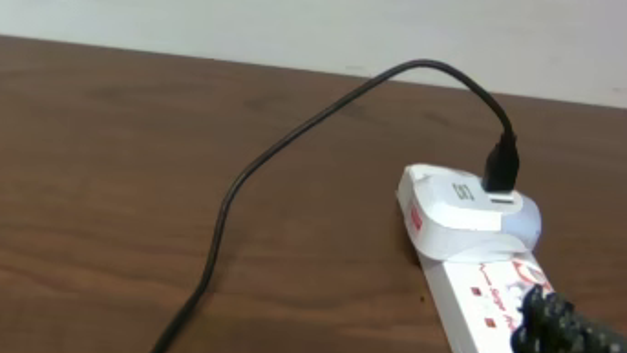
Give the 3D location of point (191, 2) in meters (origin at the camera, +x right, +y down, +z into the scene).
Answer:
(-0.122, -0.174, 0.576)

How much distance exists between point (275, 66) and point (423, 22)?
0.15m

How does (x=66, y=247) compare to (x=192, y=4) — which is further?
(x=192, y=4)

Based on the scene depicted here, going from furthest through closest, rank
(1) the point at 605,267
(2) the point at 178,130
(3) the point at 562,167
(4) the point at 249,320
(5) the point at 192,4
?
(5) the point at 192,4 → (3) the point at 562,167 → (2) the point at 178,130 → (1) the point at 605,267 → (4) the point at 249,320

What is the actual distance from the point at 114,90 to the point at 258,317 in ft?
0.96

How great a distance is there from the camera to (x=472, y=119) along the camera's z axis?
23.01 inches

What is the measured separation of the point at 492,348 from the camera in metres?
0.31

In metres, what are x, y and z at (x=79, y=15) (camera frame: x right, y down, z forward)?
(-0.238, -0.165, 0.571)

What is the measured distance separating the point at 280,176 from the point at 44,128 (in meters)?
0.19

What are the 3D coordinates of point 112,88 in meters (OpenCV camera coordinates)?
(-0.186, -0.081, 0.526)

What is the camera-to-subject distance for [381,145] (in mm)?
515

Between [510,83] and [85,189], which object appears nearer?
[85,189]

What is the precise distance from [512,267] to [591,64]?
36.9 centimetres

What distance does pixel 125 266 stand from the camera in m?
0.34

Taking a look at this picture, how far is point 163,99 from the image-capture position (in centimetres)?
52.4

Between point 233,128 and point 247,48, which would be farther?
point 247,48

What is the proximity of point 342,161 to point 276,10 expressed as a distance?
0.642 ft

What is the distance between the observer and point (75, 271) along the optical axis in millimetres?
330

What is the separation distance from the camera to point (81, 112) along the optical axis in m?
0.48

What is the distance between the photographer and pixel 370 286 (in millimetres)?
368

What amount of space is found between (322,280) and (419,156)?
0.19 meters

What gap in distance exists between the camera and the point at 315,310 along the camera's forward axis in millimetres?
343

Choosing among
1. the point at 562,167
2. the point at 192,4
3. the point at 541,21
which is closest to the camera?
the point at 562,167
